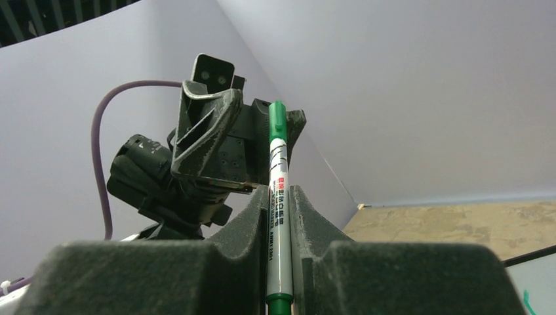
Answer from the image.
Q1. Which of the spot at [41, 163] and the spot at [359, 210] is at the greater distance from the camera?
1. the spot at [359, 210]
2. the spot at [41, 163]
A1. 1. the spot at [359, 210]

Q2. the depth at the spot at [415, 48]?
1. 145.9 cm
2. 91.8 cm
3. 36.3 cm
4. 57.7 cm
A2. 4. 57.7 cm

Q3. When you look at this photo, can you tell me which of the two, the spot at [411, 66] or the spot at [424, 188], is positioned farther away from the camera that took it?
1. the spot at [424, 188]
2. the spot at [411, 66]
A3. 1. the spot at [424, 188]

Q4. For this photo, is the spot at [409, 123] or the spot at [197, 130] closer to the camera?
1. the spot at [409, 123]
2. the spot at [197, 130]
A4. 2. the spot at [197, 130]

